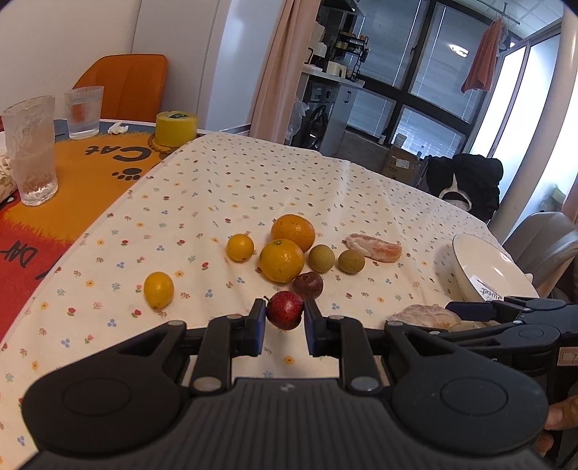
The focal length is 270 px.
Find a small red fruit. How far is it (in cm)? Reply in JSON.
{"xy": [285, 311], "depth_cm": 14.1}
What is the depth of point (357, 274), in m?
0.279
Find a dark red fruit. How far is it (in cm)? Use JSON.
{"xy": [307, 284], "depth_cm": 22.3}
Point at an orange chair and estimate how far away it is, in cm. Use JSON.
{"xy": [127, 86], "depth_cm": 78.9}
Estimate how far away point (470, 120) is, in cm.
204.9
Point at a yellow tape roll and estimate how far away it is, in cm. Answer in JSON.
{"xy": [176, 127], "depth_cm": 41.1}
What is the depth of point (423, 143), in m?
2.456
